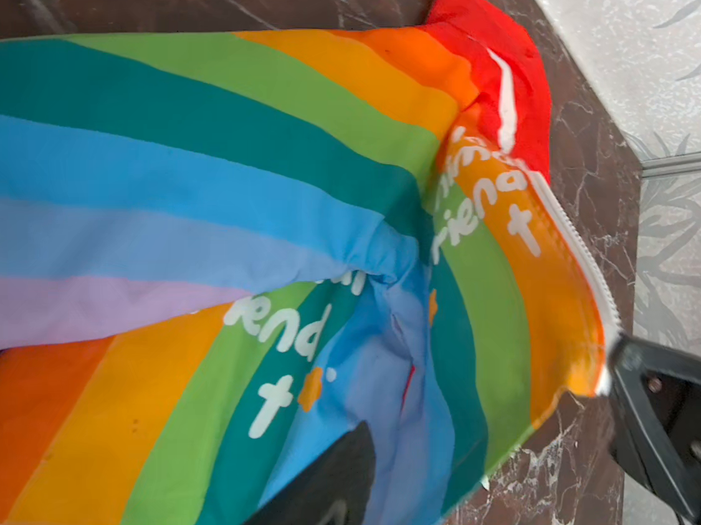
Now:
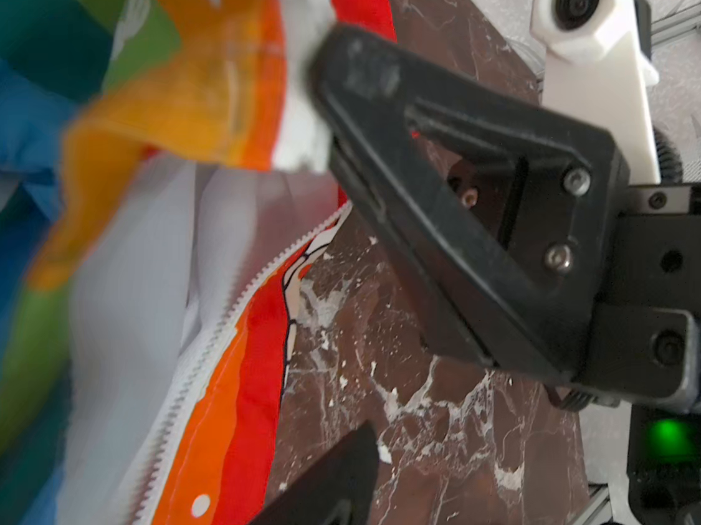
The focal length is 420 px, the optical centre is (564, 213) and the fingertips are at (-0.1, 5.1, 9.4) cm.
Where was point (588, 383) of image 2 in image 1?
out of view
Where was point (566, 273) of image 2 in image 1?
out of view
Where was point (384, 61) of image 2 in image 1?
[635, 352]
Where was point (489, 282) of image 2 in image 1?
[662, 458]
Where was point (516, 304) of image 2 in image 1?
[673, 474]
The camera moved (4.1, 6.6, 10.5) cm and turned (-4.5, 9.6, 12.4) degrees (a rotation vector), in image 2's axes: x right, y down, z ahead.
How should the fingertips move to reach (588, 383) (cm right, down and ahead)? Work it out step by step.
In image 1: out of view, so can't triangulate
Depth ≈ 10.1 cm
Right of the camera ≈ 0.6 cm
Down from the camera ≈ 3.8 cm
Offset = (right, down, depth) − fingertips = (0.6, 3.8, 10.1) − (-0.1, 5.1, 9.4) = (0.7, -1.3, 0.7) cm
Between the fingers? maybe
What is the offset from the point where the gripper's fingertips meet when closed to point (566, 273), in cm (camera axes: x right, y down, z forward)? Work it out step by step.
In image 1: out of view, so can't triangulate
Depth ≈ 10.4 cm
Right of the camera = (x − centre x) × depth / focal length = (566 − 564) × 10.4 / 420 = 0.0 cm
Down from the camera = (y − centre y) × depth / focal length = (273 − 213) × 10.4 / 420 = 1.5 cm
Offset = (right, down, depth) − fingertips = (0.0, 1.5, 10.4) − (-0.1, 5.1, 9.4) = (0.1, -3.6, 1.0) cm
Between the fingers? no
